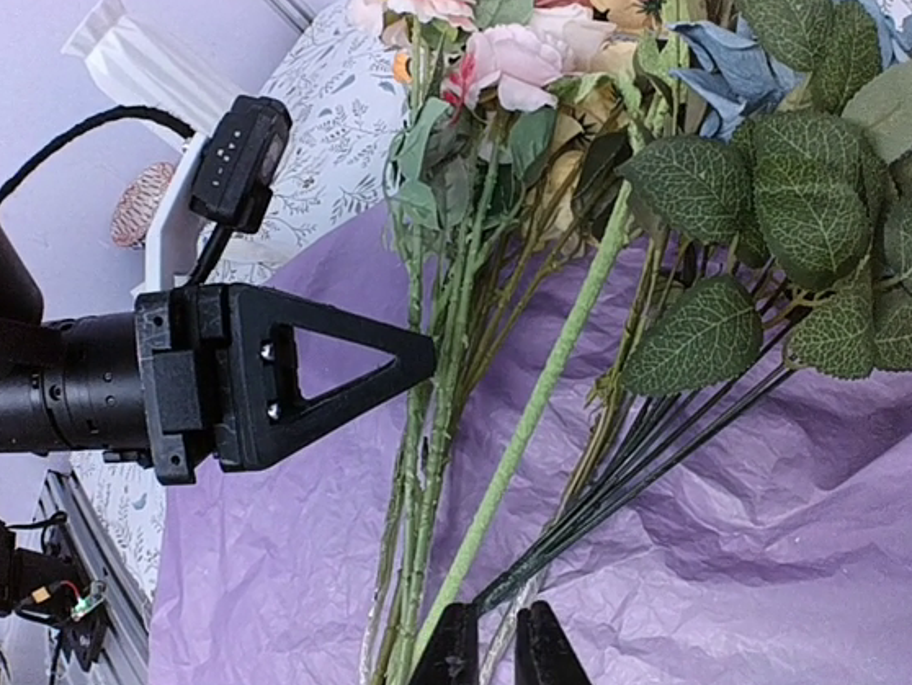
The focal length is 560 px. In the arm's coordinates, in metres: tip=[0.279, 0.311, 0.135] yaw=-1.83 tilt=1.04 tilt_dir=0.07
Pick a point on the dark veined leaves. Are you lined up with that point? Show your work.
Dark veined leaves: pixel (813, 228)
Spot straight below the gripper: (653, 614)
Offset right in the picture ≈ 0.082 m
Offset up in the picture ≈ 0.093 m
Picture right, in the arm's axes = (cos(yaw), sin(yaw)) = (cos(-1.83), sin(-1.83)) = (-0.256, -0.967)
Picture up, in the arm's axes = (-sin(yaw), cos(yaw)) = (0.967, -0.256)
Move = offset right × picture right + offset up × picture up = 0.082 × (-0.256, -0.967) + 0.093 × (0.967, -0.256) = (0.069, -0.103) m
Target = tip + move = (0.279, 0.311) + (0.069, -0.103) = (0.348, 0.208) m
Length of the move = √(0.069² + (-0.103)²) = 0.124 m
Lined up (within 0.02 m)? 0.124 ≥ 0.02, so no
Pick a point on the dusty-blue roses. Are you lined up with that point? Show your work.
Dusty-blue roses: pixel (731, 48)
Spot straight below the gripper: (653, 614)
Offset right in the picture ≈ 0.081 m
Offset up in the picture ≈ 0.158 m
Picture right, in the arm's axes = (cos(yaw), sin(yaw)) = (cos(-1.83), sin(-1.83)) = (-0.256, -0.967)
Picture up, in the arm's axes = (-sin(yaw), cos(yaw)) = (0.967, -0.256)
Move = offset right × picture right + offset up × picture up = 0.081 × (-0.256, -0.967) + 0.158 × (0.967, -0.256) = (0.132, -0.119) m
Target = tip + move = (0.279, 0.311) + (0.132, -0.119) = (0.411, 0.192) m
Length of the move = √(0.132² + (-0.119)²) = 0.178 m
Lined up (within 0.02 m)? 0.178 ≥ 0.02, so no
